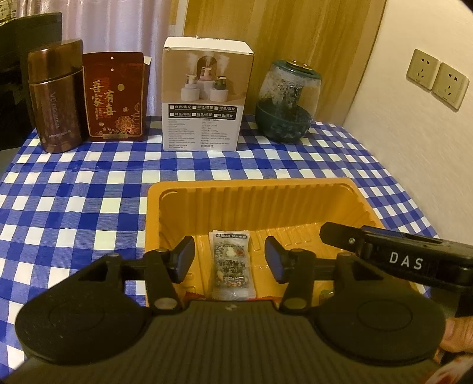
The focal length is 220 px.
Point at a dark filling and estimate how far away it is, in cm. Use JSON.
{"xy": [232, 262], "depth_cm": 22.0}
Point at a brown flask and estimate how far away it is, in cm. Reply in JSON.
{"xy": [54, 97], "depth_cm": 25.5}
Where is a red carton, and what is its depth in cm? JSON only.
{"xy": [113, 97], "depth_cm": 31.2}
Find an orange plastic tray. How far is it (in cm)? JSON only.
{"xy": [254, 194], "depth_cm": 25.7}
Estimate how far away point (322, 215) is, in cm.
30.4
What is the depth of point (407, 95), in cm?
38.6
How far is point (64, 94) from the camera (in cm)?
26.6
